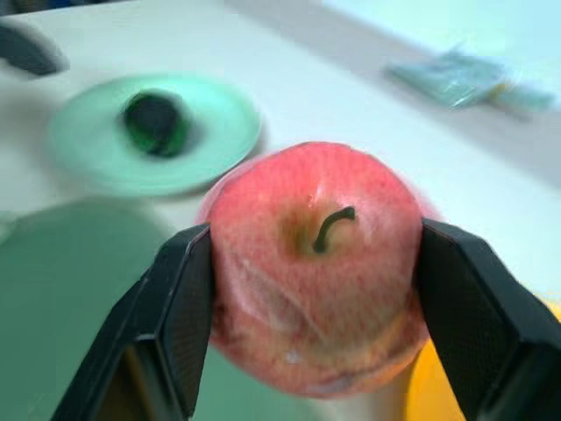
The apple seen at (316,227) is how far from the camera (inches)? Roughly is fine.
Around 3 in.
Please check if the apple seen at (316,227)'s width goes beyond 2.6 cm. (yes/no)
Yes.
